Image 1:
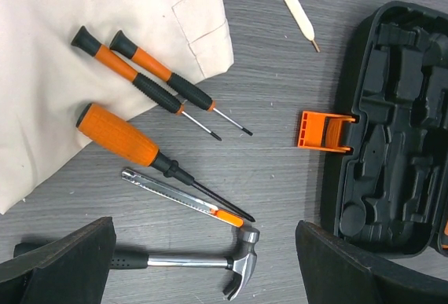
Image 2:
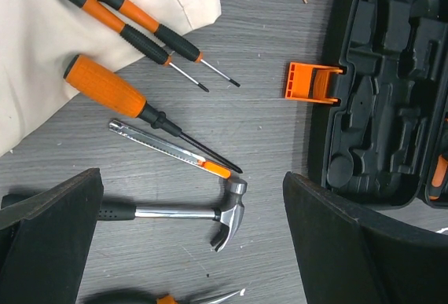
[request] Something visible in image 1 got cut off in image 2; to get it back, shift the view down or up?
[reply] Up
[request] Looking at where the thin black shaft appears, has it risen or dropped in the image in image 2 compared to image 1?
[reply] Risen
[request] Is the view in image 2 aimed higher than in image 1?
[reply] No
